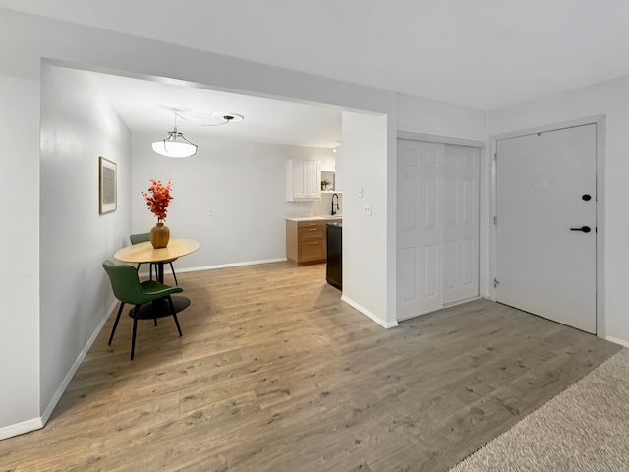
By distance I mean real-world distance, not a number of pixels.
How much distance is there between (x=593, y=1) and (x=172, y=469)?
324 cm

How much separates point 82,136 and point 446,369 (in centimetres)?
352

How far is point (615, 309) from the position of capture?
8.64 ft

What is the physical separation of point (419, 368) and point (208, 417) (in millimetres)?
1556

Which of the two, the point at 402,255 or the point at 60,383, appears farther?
the point at 402,255

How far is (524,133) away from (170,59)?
3.52 m

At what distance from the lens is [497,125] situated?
345cm

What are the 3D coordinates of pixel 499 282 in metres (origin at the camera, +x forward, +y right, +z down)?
(3.60, 2.31, 0.58)

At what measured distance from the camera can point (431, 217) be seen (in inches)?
128

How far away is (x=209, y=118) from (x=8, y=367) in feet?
11.0

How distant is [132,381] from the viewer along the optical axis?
6.94 feet

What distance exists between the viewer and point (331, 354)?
248 cm

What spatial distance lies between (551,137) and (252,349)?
3.66m

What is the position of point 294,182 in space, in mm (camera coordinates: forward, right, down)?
(5922, -413, -1097)

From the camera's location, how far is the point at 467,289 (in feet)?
12.0

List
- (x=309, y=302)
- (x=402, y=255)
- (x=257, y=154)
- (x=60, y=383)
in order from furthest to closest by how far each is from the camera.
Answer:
(x=257, y=154), (x=309, y=302), (x=402, y=255), (x=60, y=383)

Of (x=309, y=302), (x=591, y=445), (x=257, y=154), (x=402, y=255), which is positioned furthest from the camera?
(x=257, y=154)

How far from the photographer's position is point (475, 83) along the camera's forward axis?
8.78 ft

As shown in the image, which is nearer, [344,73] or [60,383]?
[60,383]

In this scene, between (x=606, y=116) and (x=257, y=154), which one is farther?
(x=257, y=154)

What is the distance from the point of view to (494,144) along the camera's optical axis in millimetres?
3494

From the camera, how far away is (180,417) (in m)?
1.77

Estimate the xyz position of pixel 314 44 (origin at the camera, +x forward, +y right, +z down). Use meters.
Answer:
(1.98, 0.00, -1.31)
